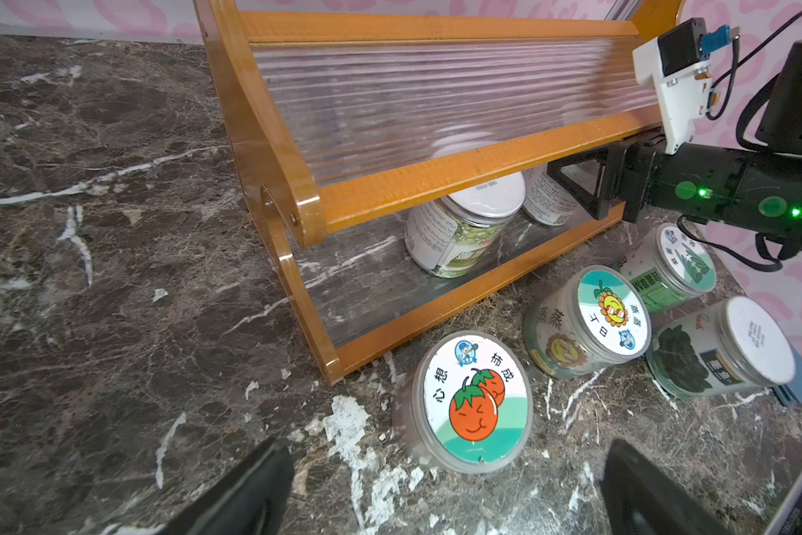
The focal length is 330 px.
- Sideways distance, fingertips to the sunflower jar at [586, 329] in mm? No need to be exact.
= 119 right
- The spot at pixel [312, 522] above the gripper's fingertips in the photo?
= no
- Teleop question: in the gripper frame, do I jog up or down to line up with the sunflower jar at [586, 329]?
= down
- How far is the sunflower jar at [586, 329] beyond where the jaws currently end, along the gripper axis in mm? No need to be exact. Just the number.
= 161
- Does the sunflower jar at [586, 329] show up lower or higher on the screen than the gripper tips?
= higher
